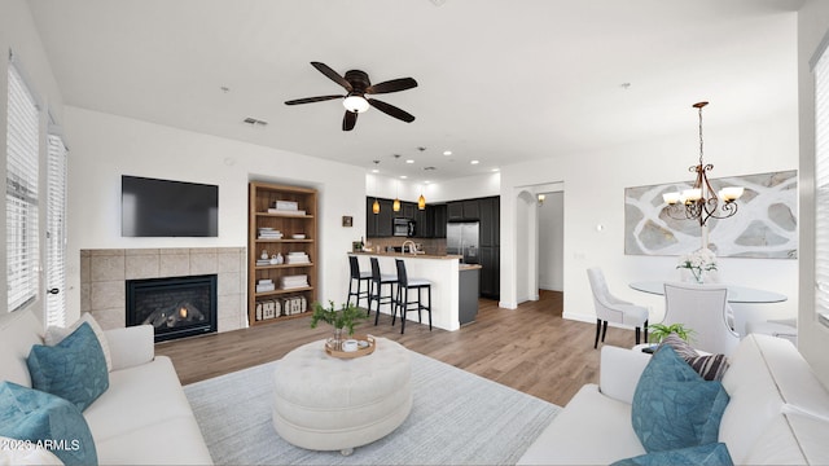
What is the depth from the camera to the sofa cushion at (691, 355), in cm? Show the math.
Edge pixels: (661, 344), (725, 372)
Physical span across the view ~ 27.7 cm
Span in the image = sqrt((725 - 661)**2 + (372 - 344)**2) = 70 px
Focal length ~ 320 px
Depth = focal length * physical span / span in the image = 320 * 27.7 / 70 = 126.6 cm
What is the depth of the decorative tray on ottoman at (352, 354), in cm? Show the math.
Edge pixels: (324, 351), (376, 345)
Physical span across the view ~ 37.6 cm
Span in the image = sqrt((376 - 324)**2 + (351 - 345)**2) = 52 px
Depth = focal length * physical span / span in the image = 320 * 37.6 / 52 = 231.4 cm
